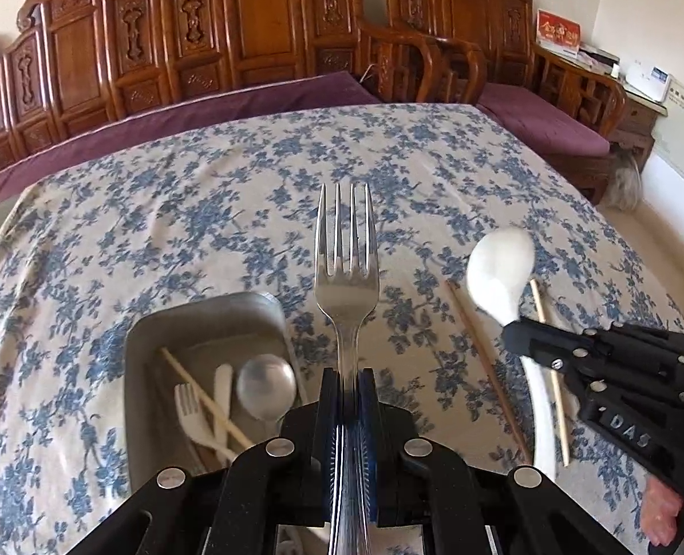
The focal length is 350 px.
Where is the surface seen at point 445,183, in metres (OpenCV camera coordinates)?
(0.140, -0.128, 0.452)

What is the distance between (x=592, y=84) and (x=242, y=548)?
1518mm

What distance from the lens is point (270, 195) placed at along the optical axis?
1.397 ft

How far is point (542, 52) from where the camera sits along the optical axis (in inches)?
43.82

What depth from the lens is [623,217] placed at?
4.300ft

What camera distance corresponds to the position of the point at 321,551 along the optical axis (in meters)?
0.18

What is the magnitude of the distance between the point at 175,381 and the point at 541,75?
66.13 inches

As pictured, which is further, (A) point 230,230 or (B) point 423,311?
(A) point 230,230

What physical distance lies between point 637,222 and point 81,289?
206.0 cm

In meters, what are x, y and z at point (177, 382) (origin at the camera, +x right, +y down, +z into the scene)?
(-0.134, 0.084, 0.255)

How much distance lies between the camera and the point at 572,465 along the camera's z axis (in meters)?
0.21

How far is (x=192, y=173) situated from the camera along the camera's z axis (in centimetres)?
46.8

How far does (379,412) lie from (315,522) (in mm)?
36

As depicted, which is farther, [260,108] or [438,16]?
[438,16]

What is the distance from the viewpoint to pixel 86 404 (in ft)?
0.77

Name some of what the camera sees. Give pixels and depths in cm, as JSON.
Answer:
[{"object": "shiny metal fork", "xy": [346, 291], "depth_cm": 14.9}, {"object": "grey rectangular utensil tray", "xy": [143, 338], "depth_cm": 23.5}]

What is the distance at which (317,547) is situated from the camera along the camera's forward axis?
7.07 inches

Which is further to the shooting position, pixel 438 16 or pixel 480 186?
pixel 438 16
